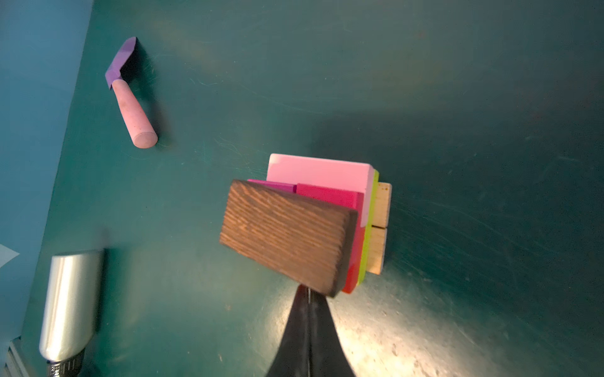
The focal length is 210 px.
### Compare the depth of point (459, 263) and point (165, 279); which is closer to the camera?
point (459, 263)

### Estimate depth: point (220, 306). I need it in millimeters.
192

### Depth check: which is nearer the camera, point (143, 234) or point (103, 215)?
point (143, 234)

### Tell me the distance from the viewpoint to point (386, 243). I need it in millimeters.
136

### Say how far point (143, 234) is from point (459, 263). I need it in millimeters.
317

